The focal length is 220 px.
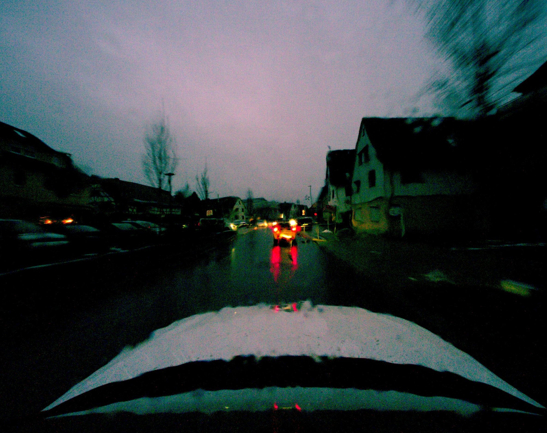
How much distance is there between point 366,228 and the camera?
1938 cm

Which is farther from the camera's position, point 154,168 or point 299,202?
point 299,202

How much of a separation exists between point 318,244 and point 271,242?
128 inches

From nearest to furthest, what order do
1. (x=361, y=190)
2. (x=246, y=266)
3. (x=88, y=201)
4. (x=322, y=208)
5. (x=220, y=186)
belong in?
(x=246, y=266) < (x=361, y=190) < (x=88, y=201) < (x=220, y=186) < (x=322, y=208)

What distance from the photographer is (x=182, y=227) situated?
541 inches

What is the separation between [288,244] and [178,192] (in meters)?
16.1

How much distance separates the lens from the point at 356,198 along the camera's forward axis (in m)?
21.9

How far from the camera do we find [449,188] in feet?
49.9

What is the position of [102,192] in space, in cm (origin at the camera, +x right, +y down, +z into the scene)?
(-3095, -422, 4236)

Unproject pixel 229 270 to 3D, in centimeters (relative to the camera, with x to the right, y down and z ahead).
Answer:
(-135, 168, 707)

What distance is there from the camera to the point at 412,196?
50.4ft

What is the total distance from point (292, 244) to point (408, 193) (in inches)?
352

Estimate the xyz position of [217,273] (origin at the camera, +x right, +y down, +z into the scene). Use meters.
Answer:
(-1.68, 1.69, 6.84)

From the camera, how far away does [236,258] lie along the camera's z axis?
9394 mm

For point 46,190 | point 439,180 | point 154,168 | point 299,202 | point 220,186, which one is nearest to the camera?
point 154,168

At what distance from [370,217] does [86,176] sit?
106ft

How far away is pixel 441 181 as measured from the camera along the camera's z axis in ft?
50.1

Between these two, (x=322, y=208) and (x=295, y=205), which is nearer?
(x=322, y=208)

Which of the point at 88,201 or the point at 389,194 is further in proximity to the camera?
the point at 88,201

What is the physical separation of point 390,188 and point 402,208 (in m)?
1.62

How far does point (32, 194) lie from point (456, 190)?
34395mm

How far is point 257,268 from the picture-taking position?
7345 millimetres

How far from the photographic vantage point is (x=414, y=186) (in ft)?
50.2
